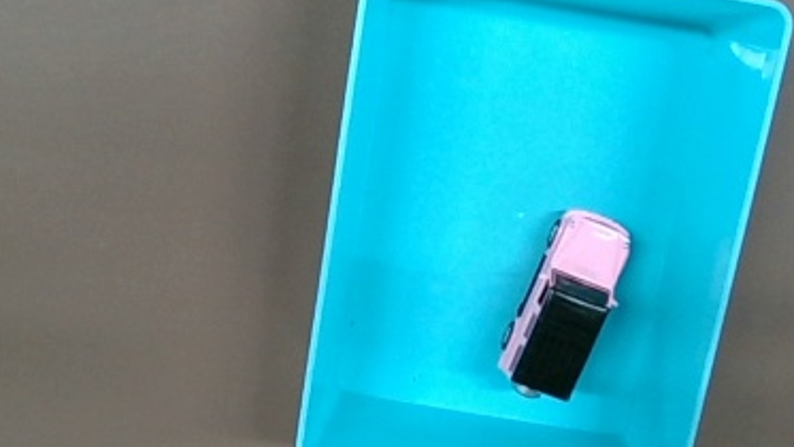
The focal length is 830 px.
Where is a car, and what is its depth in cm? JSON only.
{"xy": [548, 341], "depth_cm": 54.2}
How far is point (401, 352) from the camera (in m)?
0.602
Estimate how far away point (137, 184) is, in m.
0.584
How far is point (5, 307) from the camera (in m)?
0.603
